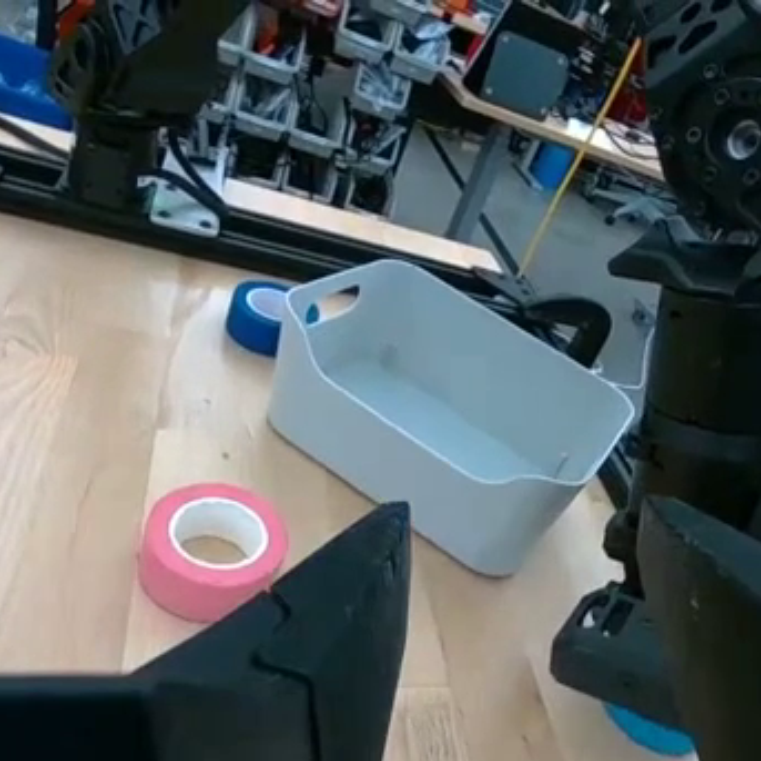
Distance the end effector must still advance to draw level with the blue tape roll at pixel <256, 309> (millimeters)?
377
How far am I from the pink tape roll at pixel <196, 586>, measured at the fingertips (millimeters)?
230
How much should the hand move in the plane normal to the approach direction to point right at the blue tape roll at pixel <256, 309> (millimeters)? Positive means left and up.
(+145, -54)
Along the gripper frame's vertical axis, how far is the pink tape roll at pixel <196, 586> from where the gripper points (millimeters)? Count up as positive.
-120
